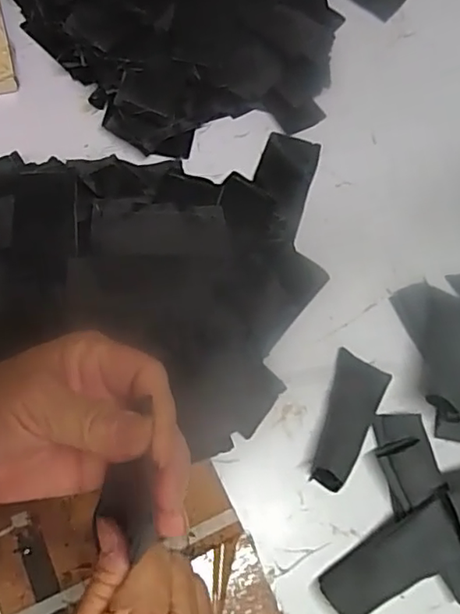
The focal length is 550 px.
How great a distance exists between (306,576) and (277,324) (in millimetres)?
185

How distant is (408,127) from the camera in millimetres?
613

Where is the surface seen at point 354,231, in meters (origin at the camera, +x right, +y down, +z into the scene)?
(0.111, -0.077, 0.556)

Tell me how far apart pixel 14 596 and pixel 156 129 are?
404mm

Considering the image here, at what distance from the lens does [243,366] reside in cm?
46.3

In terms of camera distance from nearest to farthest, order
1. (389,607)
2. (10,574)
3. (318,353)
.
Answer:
1. (10,574)
2. (389,607)
3. (318,353)

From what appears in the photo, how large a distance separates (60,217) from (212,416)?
20.8cm

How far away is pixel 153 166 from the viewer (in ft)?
1.732

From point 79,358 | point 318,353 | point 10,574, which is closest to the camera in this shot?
point 79,358

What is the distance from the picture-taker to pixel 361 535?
459 millimetres

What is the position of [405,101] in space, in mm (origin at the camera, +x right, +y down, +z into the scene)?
(181, -228, 626)

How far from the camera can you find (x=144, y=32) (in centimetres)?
49.9

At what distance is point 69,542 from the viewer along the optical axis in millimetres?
396

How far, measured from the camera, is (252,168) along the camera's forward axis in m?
0.543

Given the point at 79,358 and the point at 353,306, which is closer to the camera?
the point at 79,358

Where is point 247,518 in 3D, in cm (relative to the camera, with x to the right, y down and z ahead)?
(0.7, 15.4, 44.1)

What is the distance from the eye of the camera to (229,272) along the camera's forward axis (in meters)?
0.470

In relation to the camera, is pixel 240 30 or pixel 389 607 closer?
pixel 389 607

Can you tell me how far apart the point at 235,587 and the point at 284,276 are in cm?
23.9

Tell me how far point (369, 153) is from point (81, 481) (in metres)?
0.465

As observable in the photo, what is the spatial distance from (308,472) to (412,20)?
1.739 ft

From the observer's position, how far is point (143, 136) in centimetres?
51.0

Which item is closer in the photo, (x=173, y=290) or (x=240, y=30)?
(x=173, y=290)
